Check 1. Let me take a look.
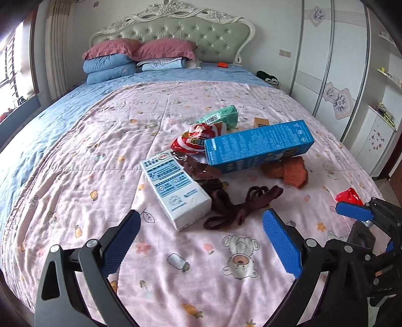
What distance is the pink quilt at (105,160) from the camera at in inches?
approximately 10.6 inches

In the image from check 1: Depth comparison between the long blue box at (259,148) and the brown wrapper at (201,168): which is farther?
the long blue box

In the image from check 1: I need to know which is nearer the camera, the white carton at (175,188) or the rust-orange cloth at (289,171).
the white carton

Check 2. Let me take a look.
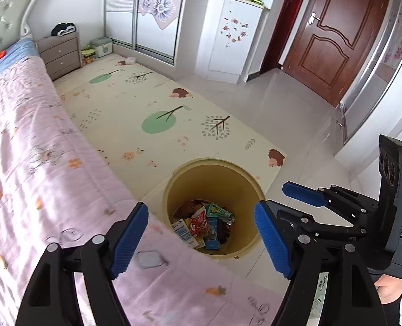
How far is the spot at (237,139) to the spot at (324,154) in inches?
approximately 29.9 inches

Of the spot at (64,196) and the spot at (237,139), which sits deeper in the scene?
the spot at (237,139)

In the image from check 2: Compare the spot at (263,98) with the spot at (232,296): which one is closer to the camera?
the spot at (232,296)

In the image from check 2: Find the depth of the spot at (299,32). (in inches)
approximately 57.7 inches

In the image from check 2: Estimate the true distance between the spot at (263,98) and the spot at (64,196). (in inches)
approximately 59.9 inches

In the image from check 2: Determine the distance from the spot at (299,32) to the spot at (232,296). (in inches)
approximately 98.3 inches

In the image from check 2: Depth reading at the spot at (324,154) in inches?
approximately 43.8 inches

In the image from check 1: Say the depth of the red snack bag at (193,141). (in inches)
approximately 10.4 inches

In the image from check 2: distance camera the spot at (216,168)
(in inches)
approximately 20.8 inches

